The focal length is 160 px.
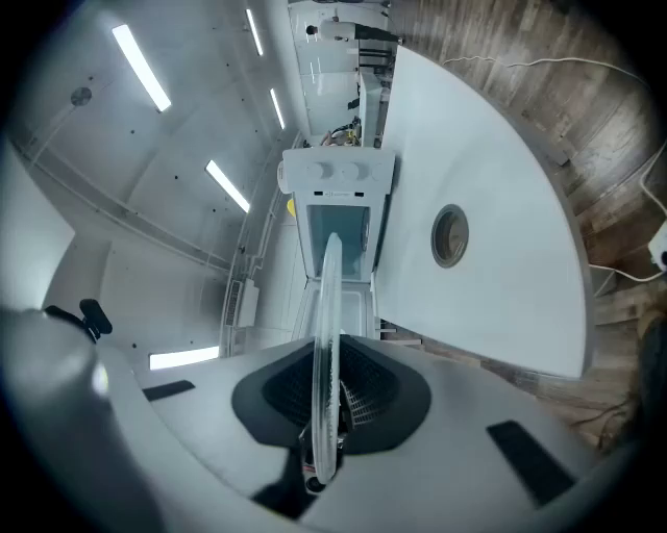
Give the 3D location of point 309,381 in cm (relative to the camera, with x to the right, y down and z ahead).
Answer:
(-1.7, 7.5, 8.5)

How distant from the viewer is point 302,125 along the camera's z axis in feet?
13.376

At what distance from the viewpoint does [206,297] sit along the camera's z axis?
2.625 metres

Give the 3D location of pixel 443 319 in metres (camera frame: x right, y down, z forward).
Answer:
(0.125, 0.065, 0.156)

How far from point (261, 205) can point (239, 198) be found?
1172 mm

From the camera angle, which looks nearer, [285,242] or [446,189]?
[446,189]

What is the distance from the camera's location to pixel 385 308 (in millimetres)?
407

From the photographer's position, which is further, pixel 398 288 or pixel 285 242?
pixel 285 242

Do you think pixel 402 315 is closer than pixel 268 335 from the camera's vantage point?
Yes

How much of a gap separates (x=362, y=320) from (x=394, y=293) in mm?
167

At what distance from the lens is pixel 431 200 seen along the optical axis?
19.3 centimetres

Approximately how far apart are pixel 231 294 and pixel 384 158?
3.734m

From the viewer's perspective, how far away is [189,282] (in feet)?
7.298

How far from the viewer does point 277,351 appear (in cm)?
7.9

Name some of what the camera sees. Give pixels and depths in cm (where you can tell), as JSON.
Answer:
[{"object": "plate", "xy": [328, 311]}, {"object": "microwave", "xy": [340, 224], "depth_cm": 70.4}]

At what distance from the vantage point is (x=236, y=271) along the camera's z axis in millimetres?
3238

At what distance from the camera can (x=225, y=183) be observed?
230.1 cm

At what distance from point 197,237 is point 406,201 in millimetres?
3514
